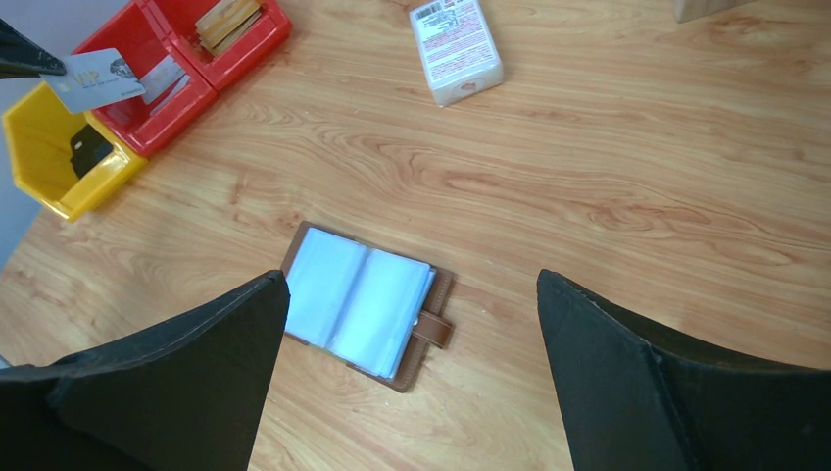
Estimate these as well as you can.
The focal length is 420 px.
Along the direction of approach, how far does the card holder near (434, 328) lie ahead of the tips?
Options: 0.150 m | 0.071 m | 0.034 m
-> 0.071 m
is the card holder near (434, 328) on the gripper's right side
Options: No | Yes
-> Yes
